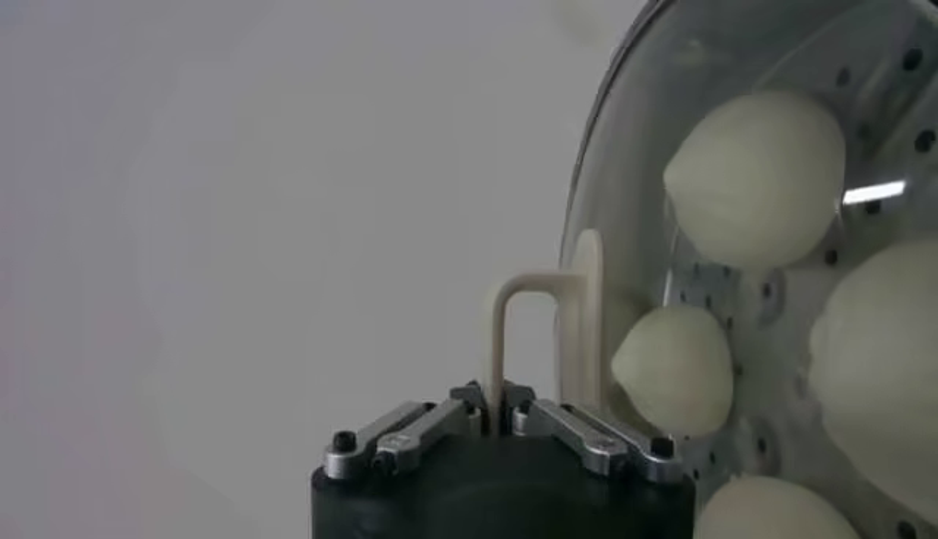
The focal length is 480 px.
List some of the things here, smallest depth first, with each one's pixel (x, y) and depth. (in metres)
1. white steamed bun: [874, 369], 0.121 m
2. white steamed bun: [756, 183], 0.195 m
3. white steamed bun: [674, 365], 0.257 m

